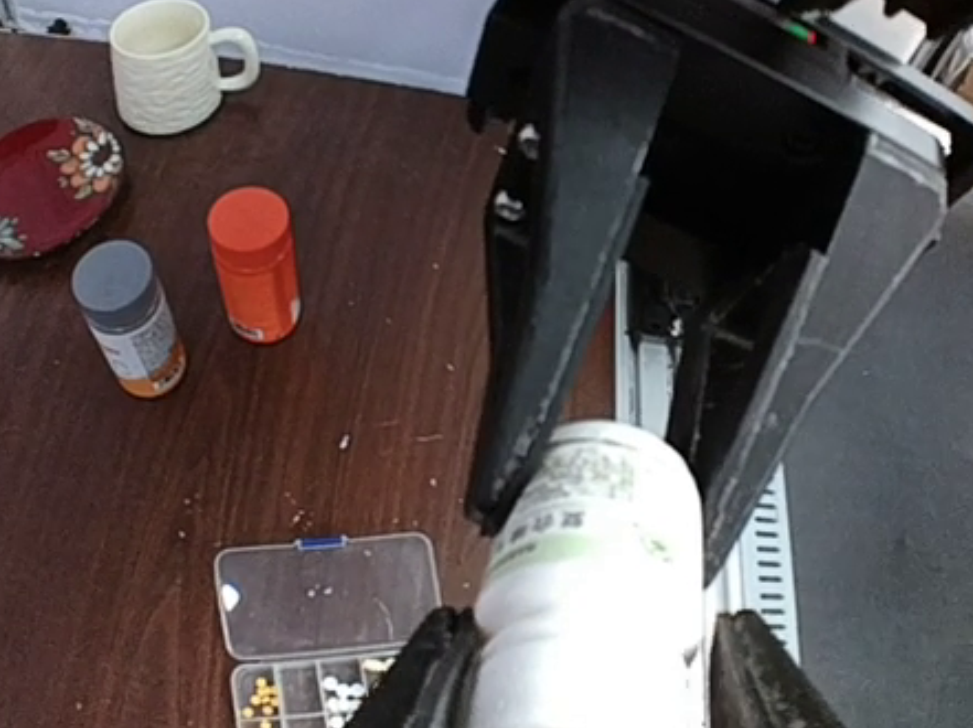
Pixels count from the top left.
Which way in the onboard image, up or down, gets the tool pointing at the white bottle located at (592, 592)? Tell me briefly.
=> Camera frame says up.
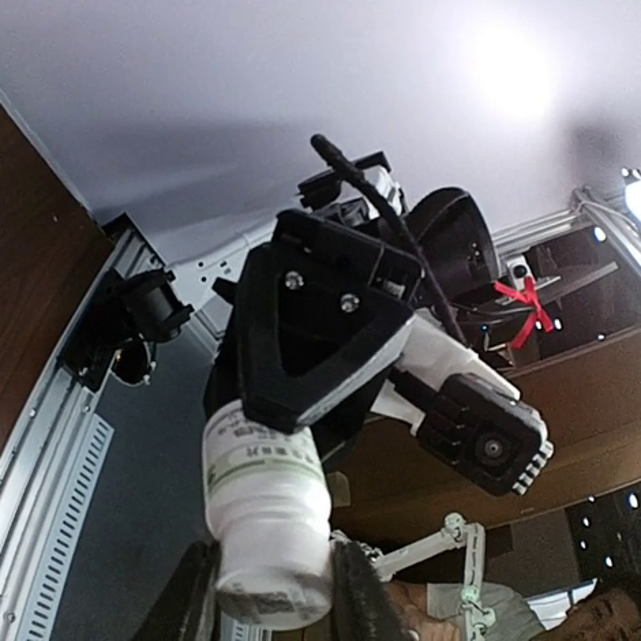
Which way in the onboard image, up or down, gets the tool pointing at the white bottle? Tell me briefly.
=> Camera frame says up.
